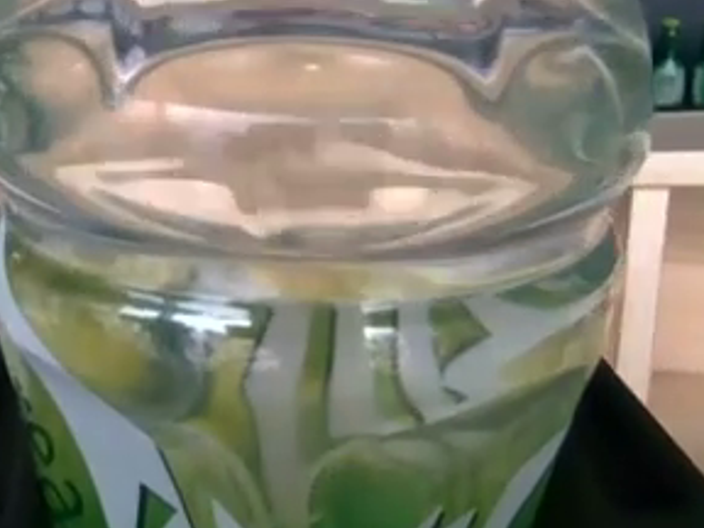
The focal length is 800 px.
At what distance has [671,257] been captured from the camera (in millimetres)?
586

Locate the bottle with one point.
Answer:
(311, 353)

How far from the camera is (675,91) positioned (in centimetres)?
195.3

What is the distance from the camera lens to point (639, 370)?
2.001 feet

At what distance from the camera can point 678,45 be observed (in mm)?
2010
